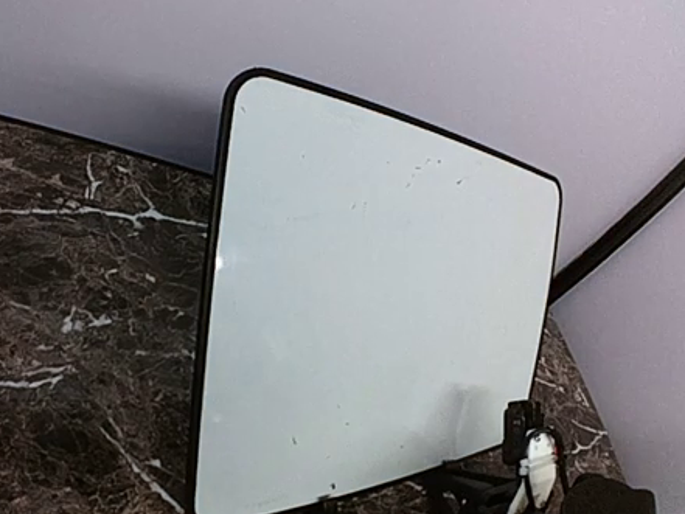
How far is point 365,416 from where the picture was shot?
0.394 meters

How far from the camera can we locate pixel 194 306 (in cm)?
46.2

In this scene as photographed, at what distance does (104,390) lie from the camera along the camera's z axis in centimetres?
35.5

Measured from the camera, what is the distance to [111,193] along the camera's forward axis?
0.492 meters

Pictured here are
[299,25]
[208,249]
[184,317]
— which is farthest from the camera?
[299,25]

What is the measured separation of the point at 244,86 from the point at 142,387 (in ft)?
0.774

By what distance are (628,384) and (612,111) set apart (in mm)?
474

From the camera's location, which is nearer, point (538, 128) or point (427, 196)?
point (427, 196)

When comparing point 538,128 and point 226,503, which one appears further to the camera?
point 538,128

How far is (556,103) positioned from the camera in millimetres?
688

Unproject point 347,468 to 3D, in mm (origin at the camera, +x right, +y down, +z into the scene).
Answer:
(6, 161, 387)

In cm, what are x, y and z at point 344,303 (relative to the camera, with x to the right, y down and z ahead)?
(0.1, 3.2, 36.6)

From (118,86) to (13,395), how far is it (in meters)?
0.352

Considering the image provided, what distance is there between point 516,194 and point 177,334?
338 mm

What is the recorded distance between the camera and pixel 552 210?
0.548 metres

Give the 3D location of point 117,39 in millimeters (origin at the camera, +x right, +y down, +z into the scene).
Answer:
(-223, -227, 480)

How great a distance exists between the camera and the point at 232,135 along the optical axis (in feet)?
0.965

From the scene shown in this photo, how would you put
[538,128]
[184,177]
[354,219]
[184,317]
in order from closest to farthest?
[354,219]
[184,317]
[184,177]
[538,128]

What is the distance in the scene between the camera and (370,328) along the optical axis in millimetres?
386

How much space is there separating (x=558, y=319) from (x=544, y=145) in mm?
422

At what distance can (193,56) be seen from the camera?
0.521m

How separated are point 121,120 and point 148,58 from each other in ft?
0.277

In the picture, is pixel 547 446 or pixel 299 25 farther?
pixel 299 25
